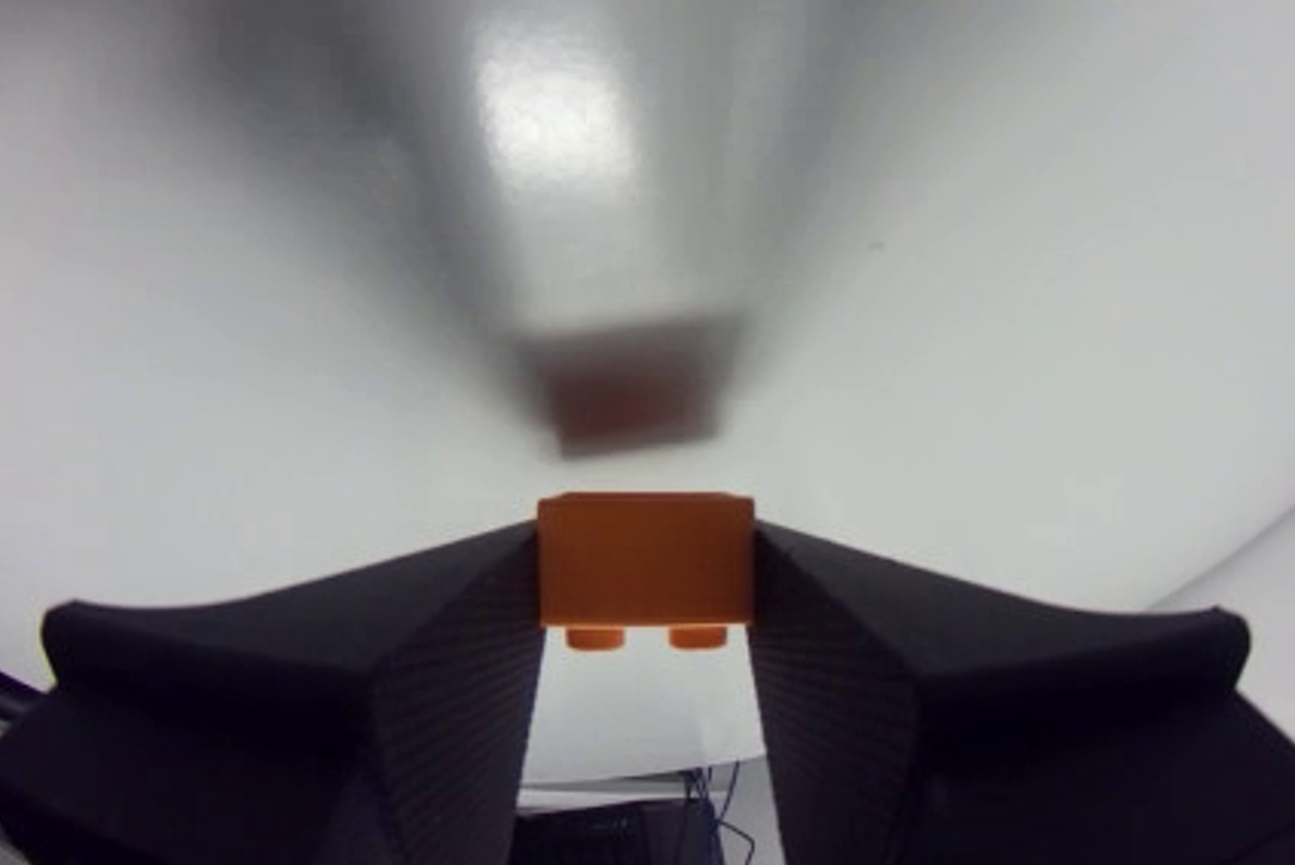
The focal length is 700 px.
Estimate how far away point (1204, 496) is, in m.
0.261
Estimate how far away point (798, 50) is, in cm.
7.2
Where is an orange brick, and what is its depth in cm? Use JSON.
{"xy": [645, 566], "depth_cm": 9.5}
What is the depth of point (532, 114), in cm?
7.3
